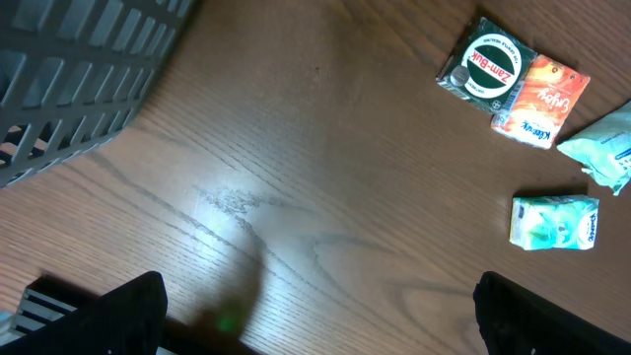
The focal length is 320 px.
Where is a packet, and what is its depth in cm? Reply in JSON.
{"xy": [553, 221], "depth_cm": 31.9}
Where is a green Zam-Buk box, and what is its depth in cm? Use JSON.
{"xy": [489, 60], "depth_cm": 28.7}
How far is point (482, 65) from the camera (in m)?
0.288
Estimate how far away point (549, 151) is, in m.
0.333
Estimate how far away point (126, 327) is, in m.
0.082
